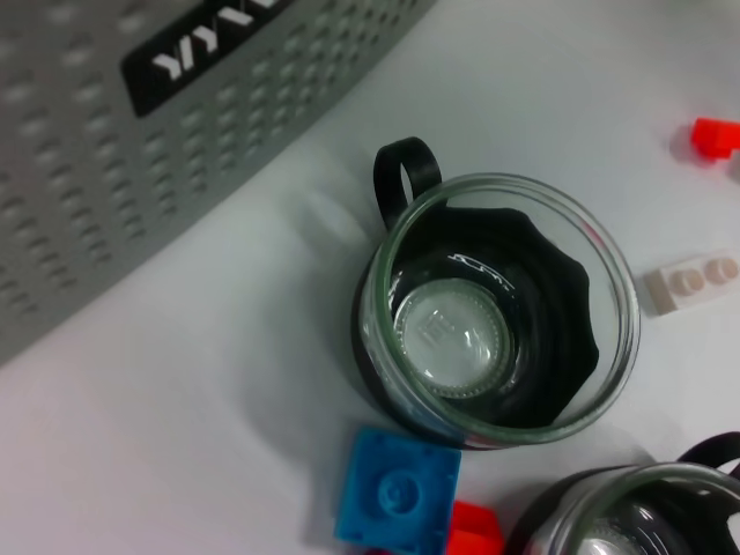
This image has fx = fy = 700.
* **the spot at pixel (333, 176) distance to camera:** 23.5 cm
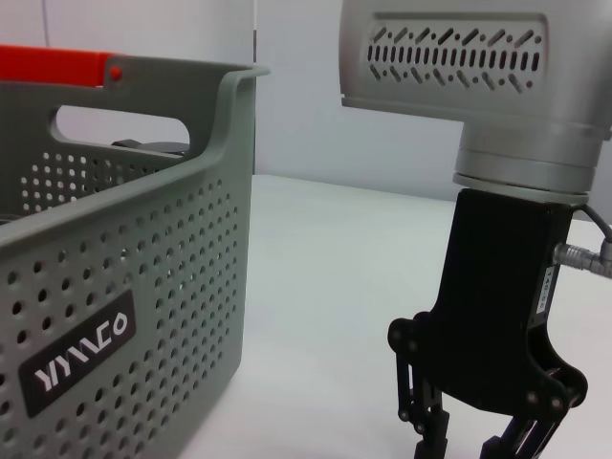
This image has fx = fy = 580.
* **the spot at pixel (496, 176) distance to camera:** 20.6 cm
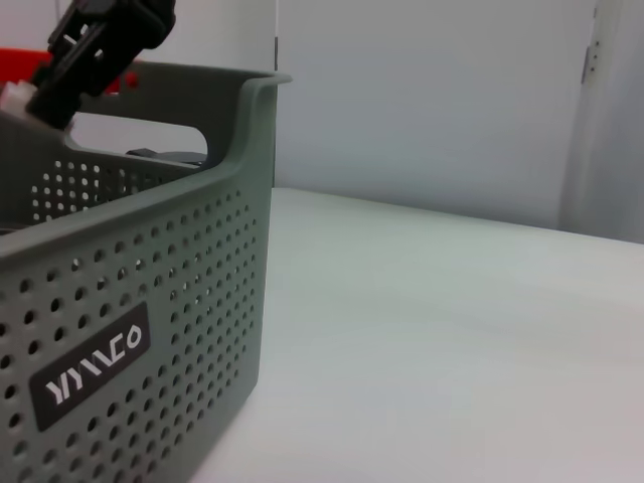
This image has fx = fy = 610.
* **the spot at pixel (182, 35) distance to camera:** 64.1 cm
